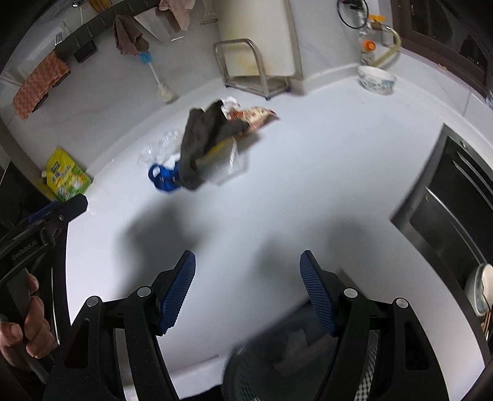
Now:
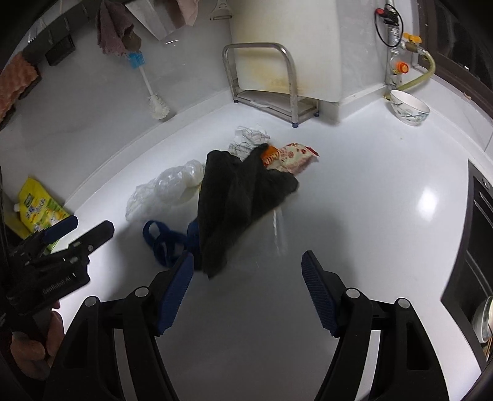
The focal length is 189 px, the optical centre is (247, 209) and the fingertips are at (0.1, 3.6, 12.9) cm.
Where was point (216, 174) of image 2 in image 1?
[191, 121]
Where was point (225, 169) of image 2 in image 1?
[196, 117]
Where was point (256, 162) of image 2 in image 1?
[215, 110]
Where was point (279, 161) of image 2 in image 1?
[244, 119]
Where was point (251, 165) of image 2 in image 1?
[210, 112]
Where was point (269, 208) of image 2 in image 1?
[222, 139]
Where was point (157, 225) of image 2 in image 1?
[159, 167]
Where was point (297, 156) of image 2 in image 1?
[259, 115]
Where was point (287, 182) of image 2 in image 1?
[239, 125]
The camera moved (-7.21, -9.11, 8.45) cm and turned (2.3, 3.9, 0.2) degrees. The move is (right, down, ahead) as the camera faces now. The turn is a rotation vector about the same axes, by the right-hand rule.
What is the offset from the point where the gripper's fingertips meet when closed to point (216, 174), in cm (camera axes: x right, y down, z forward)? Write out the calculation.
Match in image 1: (191, 121)
Lens distortion: too large to triangulate
Depth by eye ≈ 16.2 cm
Right of the camera = (x - centre x) · depth / focal length = (216 - 247) · 16.2 / 189 = -2.7 cm
Down from the camera = (y - centre y) · depth / focal length = (174 - 209) · 16.2 / 189 = -3.0 cm
From the fingertips = (right, down, depth) - fingertips = (-2.7, -3.0, 16.2) - (0.1, 3.6, 12.9) = (-2.8, -6.6, 3.3) cm
If I closed now, would that point be between the fingertips? no
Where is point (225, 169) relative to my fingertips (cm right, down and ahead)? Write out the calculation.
Match in image 1: (196, 117)
Lens distortion: too large to triangulate
Depth by eye ≈ 16.1 cm
Right of the camera ≈ -2.0 cm
Down from the camera ≈ -3.5 cm
From the fingertips = (right, down, depth) - fingertips = (-2.0, -3.5, 16.1) - (0.1, 3.6, 12.9) = (-2.1, -7.1, 3.2) cm
If I closed now, would that point be between the fingertips? no
